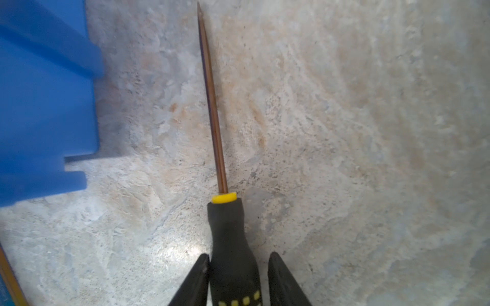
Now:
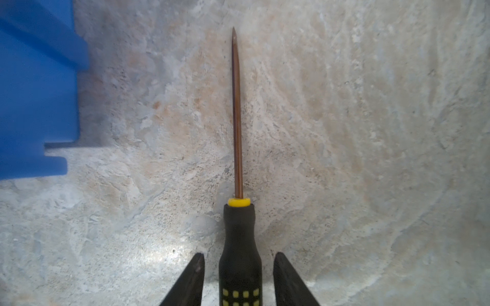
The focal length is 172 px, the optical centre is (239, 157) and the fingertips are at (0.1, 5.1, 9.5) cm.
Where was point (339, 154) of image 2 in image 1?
[393, 148]
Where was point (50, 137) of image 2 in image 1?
[71, 150]
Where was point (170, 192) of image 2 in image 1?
[193, 201]
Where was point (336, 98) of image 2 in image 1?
[385, 77]
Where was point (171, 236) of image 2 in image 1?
[196, 248]
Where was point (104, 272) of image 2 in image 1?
[131, 286]
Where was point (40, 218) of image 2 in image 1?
[69, 231]
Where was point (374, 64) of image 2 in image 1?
[437, 28]
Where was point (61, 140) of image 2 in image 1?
[81, 153]
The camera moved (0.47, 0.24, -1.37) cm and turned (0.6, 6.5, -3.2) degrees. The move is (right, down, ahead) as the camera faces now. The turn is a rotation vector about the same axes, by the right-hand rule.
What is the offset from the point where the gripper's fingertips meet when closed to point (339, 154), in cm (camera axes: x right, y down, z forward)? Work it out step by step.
Same point in image 1: (393, 148)
Lens distortion: small
Corrected for the turn = (393, 148) rotated by (-0.6, -6.5, 3.2) degrees = (361, 158)
Parallax in x = 361 - 339 = 22 px
Pixels from centre = 361 - 239 = 122 px
Depth = (focal length * move right - pixels from centre * move ahead) / parallax = (172 * 0.47 - 122 * (-1.37)) / 22 = (80.84 - (-167.14)) / 22 = 247.98 / 22 = 11.3 cm
Right of the camera = (x - centre x) * depth / focal length = (339 - 239) * 11.3 / 172 = 6.6 cm
Down from the camera = (y - centre y) * depth / focal length = (154 - 157) * 11.3 / 172 = -0.2 cm
From the fingertips = (right, down, depth) - fingertips = (6.6, -0.2, 11.3) - (0.1, 5.1, 9.5) = (6.5, -5.3, 1.8) cm
Would closing now pinch that exact spot? no
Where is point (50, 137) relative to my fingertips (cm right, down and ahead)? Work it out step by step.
Same point in image 1: (71, 150)
Lens distortion: small
Corrected for the turn = (71, 150) rotated by (-0.6, -6.5, 3.2) degrees = (29, 140)
Parallax in x = 29 - 50 = -21 px
Pixels from centre = 29 - 239 = -210 px
Depth = (focal length * move right - pixels from centre * move ahead) / parallax = (172 * 0.47 - (-210) * (-1.37)) / (-21) = (80.84 - 287.7) / (-21) = -206.86 / (-21) = 9.9 cm
Right of the camera = (x - centre x) * depth / focal length = (50 - 239) * 9.9 / 172 = -10.9 cm
Down from the camera = (y - centre y) * depth / focal length = (137 - 157) * 9.9 / 172 = -1.2 cm
From the fingertips = (right, down, depth) - fingertips = (-10.9, -1.2, 9.9) - (0.1, 5.1, 9.5) = (-11.0, -6.3, 0.4) cm
Would closing now pinch that exact spot? no
